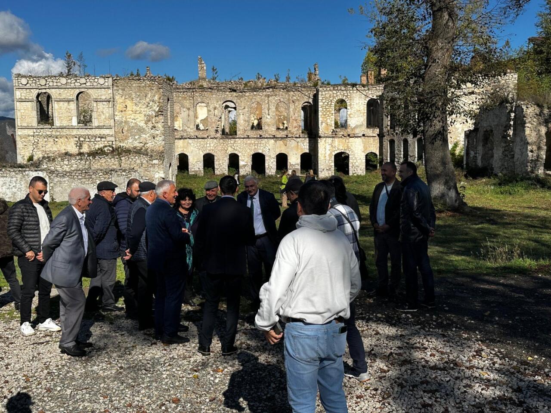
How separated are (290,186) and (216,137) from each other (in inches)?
1180

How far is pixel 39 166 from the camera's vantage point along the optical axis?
79.8 ft

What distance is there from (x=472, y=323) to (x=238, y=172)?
30116 mm

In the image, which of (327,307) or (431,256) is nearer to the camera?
(327,307)

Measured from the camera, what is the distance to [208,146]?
115ft

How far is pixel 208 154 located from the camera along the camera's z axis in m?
37.6

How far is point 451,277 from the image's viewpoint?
8258 mm

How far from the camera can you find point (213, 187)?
7.22 m

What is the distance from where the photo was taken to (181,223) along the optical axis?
548cm

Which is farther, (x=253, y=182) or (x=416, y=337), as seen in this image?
(x=253, y=182)

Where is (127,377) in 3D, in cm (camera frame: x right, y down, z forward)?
(-151, 175, 478)

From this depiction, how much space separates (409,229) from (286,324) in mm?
3530

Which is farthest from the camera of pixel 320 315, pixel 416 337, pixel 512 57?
pixel 512 57

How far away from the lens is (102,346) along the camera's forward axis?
5582 millimetres

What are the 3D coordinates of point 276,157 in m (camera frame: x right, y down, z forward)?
(0.05, -3.73, 35.69)

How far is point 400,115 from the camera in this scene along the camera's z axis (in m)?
16.5

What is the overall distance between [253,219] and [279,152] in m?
28.5

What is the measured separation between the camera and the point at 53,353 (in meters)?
5.42

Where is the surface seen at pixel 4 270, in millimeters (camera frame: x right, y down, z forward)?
(-4147, 978, 7148)

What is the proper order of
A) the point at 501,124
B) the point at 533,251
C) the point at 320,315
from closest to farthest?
the point at 320,315, the point at 533,251, the point at 501,124

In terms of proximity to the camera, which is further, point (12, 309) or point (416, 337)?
point (12, 309)

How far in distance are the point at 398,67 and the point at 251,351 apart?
13432 mm

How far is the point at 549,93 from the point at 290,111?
17455mm
